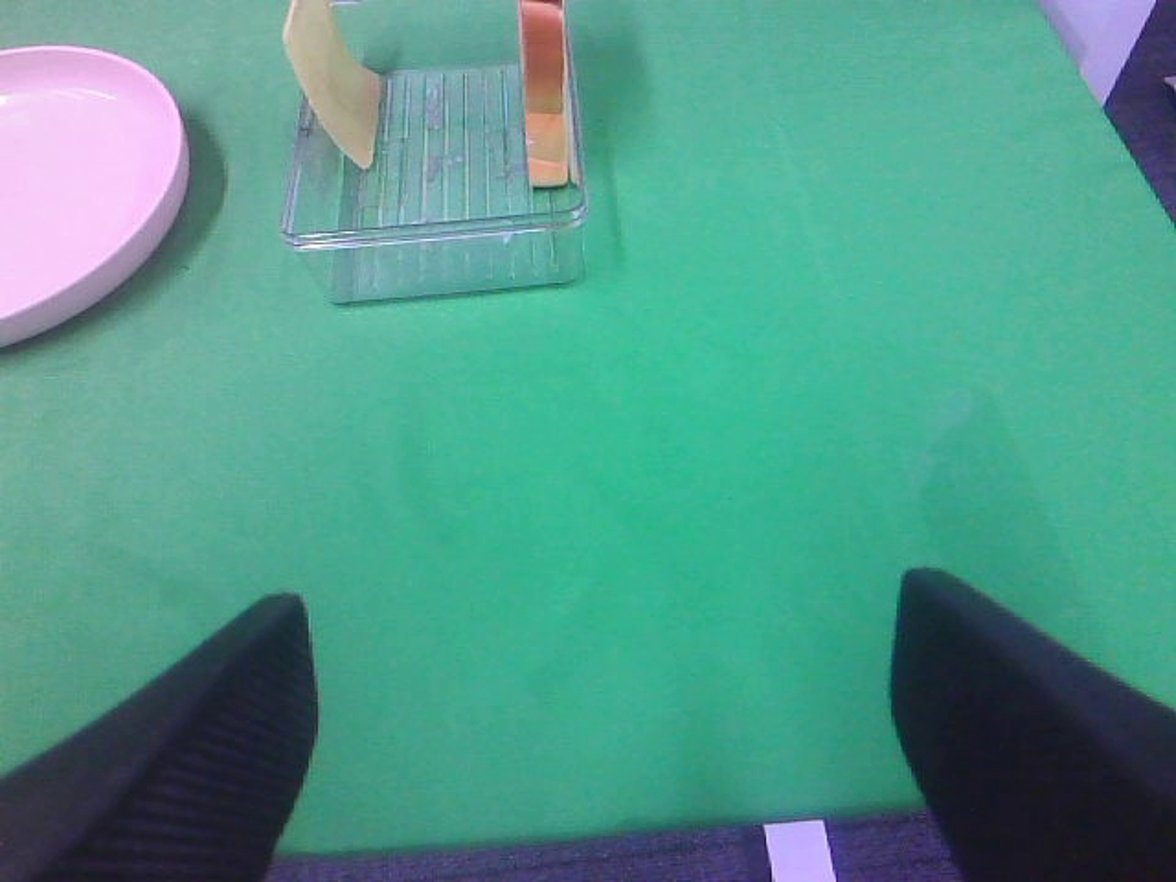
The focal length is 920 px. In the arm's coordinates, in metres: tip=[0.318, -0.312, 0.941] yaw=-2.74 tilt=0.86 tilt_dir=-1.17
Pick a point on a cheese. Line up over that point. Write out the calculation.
Cheese: pixel (329, 83)
Going straight down, the gripper lands at: (573, 807)
Offset right in the picture ≈ -0.124 m
Offset up in the picture ≈ 0.338 m
Picture right, in the arm's axes = (cos(yaw), sin(yaw)) = (cos(-2.74), sin(-2.74)) = (-0.920, -0.391)
Picture up, in the arm's axes = (-sin(yaw), cos(yaw)) = (0.391, -0.920)
Move = offset right × picture right + offset up × picture up = -0.124 × (-0.920, -0.391) + 0.338 × (0.391, -0.920) = (0.246, -0.262) m
New position = tip + move = (0.318, -0.312) + (0.246, -0.262) = (0.564, -0.574) m
Distance to move = √(0.246² + (-0.262)²) = 0.359 m
Lined up before the move (within 0.02 m)? 0.359 ≥ 0.02, so no
